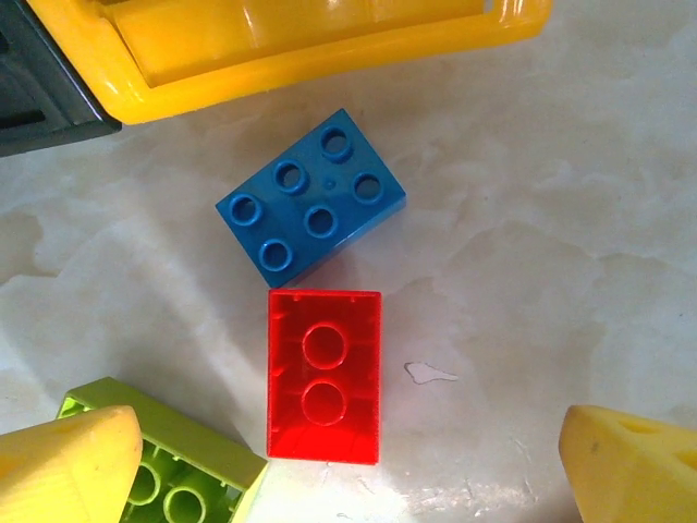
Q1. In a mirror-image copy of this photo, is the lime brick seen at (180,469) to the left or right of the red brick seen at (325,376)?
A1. Right.

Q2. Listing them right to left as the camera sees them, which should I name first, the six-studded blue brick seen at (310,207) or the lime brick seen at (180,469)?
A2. The six-studded blue brick.

